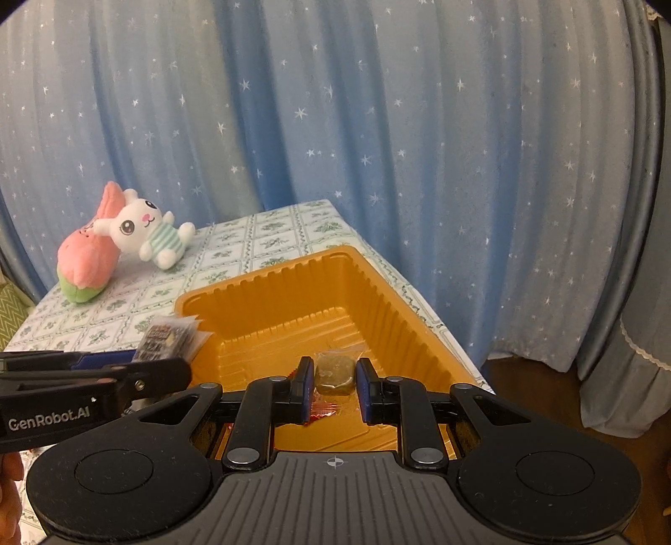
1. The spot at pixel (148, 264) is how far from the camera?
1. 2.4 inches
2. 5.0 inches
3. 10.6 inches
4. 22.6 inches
4. 22.6 inches
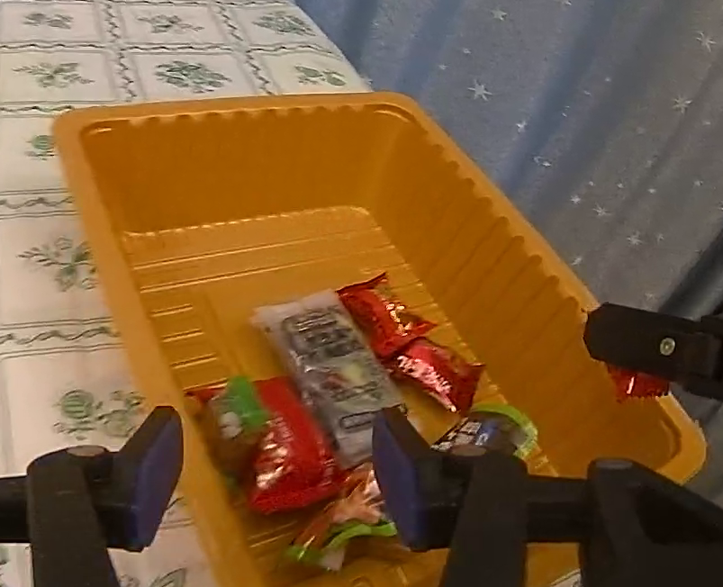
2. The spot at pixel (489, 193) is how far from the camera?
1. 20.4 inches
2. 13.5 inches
2. 13.5 inches
